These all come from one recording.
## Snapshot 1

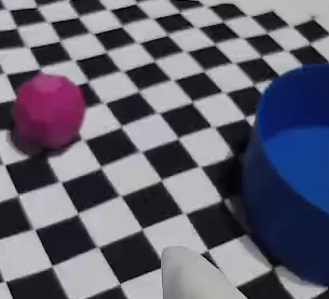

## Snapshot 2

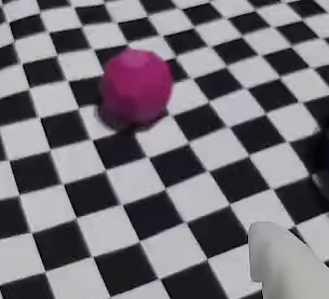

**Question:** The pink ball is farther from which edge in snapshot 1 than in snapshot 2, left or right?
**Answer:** right

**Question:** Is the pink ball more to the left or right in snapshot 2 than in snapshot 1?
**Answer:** right

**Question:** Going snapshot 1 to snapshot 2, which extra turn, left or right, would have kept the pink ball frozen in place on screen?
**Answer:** right

